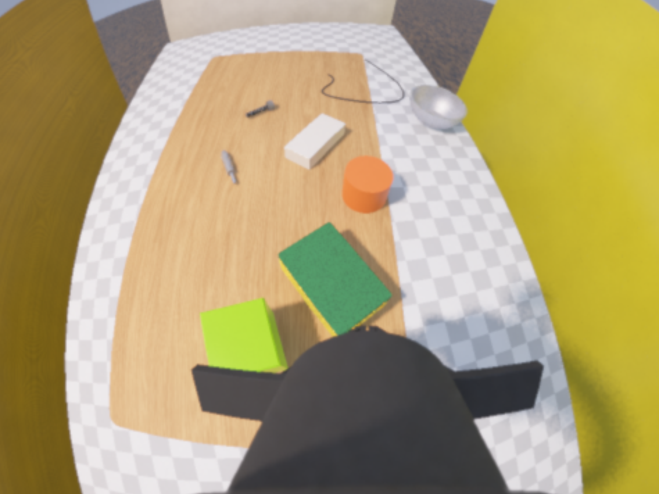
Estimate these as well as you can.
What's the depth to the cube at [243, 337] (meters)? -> 0.201 meters, roughly.
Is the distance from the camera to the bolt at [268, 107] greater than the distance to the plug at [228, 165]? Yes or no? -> yes
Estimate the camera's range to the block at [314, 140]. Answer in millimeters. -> Depth: 337 millimeters.
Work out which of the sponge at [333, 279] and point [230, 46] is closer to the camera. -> That would be the sponge at [333, 279].
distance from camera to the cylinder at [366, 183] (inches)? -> Its depth is about 11.3 inches.
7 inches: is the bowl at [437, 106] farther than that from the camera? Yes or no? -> yes
